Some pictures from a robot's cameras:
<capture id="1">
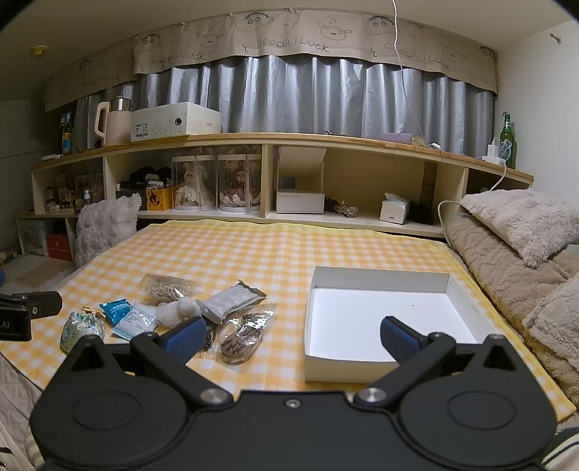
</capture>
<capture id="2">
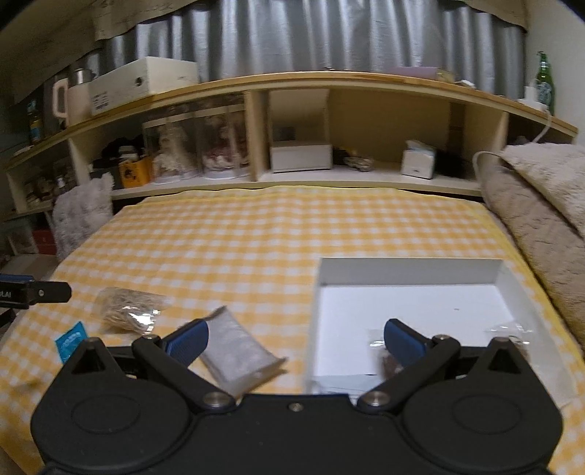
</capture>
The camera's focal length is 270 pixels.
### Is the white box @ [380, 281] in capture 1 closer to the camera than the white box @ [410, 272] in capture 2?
no

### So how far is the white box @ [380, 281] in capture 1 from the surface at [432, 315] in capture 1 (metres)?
0.135

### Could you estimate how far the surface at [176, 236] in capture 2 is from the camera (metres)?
0.536

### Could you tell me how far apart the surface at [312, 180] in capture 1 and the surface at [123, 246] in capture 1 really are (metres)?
0.716

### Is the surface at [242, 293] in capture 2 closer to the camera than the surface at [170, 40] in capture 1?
yes

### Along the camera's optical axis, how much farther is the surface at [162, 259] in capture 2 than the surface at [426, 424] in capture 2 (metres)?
0.429

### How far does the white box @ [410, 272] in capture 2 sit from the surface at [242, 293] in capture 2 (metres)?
0.259

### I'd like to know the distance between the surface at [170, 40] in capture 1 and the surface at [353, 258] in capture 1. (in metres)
1.319

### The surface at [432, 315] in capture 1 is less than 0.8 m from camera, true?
yes

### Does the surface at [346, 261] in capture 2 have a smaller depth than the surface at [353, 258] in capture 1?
yes

